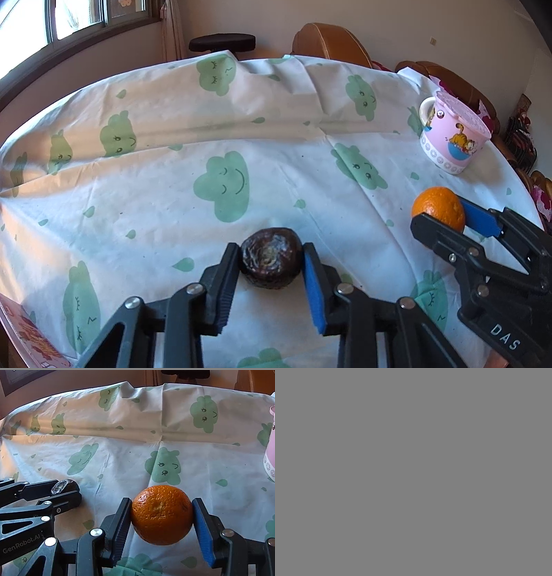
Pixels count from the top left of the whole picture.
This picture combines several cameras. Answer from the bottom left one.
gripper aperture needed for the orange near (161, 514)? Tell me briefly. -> The orange near (161, 514): about 4.3 cm.
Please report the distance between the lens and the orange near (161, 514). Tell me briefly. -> About 9.7 cm from the camera.
